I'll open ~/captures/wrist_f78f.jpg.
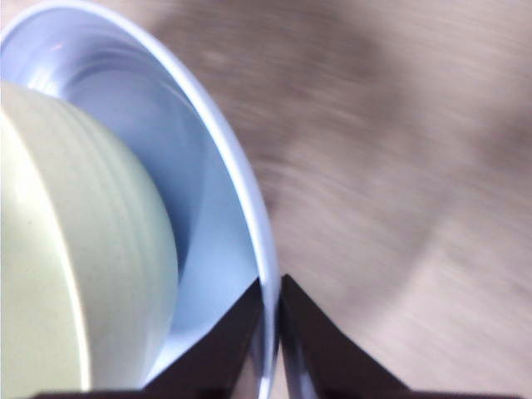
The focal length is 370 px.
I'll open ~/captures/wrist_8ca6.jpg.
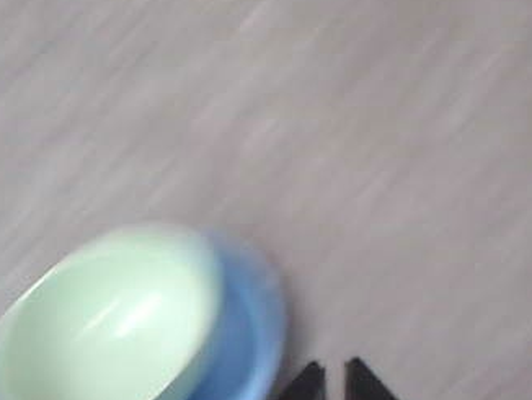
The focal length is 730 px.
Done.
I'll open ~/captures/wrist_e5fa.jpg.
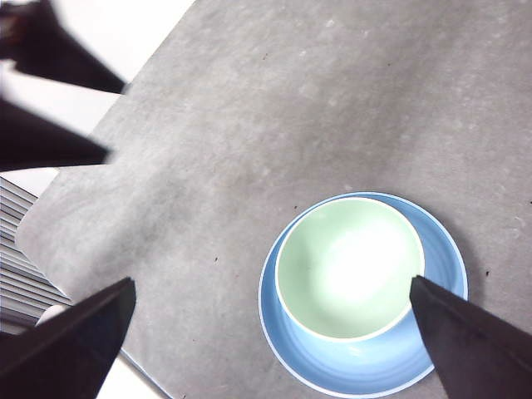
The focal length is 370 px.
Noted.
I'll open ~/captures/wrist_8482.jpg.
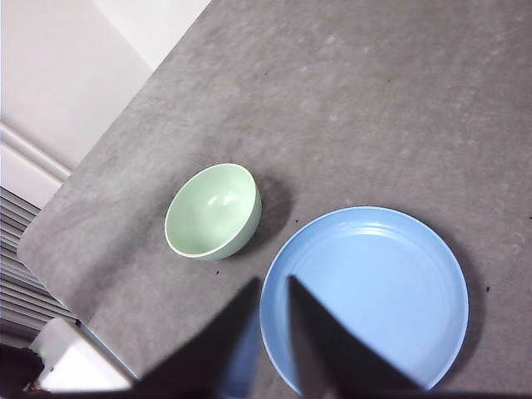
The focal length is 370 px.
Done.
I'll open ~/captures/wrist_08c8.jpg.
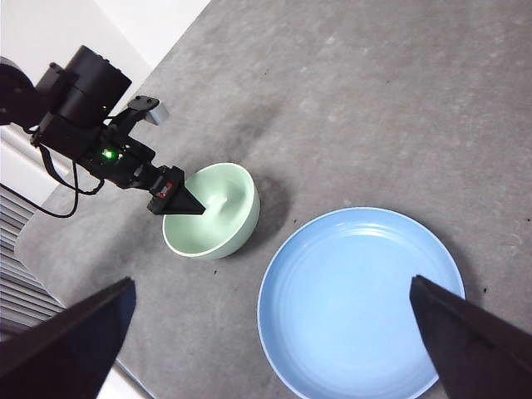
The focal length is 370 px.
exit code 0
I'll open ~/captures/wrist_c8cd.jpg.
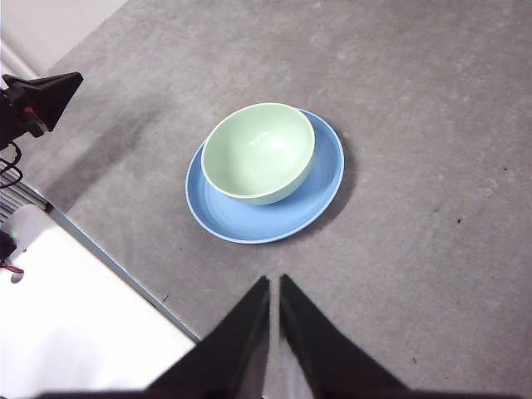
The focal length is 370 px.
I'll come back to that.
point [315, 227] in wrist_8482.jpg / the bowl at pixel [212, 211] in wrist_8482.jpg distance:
0.175 m
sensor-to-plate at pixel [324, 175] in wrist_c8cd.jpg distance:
0.445 m
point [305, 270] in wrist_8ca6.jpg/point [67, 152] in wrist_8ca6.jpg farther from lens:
point [67, 152] in wrist_8ca6.jpg
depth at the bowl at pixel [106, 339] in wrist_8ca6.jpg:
0.489 m
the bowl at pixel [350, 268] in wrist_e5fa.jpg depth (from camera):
0.388 m
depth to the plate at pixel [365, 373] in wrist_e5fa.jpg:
0.330 m
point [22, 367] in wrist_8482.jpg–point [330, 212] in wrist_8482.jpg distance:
0.450 m
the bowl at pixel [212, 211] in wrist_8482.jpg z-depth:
0.534 m
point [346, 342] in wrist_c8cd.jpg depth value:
0.082 m
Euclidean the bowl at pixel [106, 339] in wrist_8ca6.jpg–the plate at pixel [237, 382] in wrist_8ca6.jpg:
0.097 m
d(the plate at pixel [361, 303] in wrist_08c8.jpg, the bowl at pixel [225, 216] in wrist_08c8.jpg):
0.222 m
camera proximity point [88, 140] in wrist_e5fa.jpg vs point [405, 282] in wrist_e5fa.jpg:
point [88, 140] in wrist_e5fa.jpg
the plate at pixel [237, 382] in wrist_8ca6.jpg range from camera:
0.448 m
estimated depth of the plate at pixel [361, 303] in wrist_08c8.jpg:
0.371 m
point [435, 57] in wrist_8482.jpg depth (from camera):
0.504 m
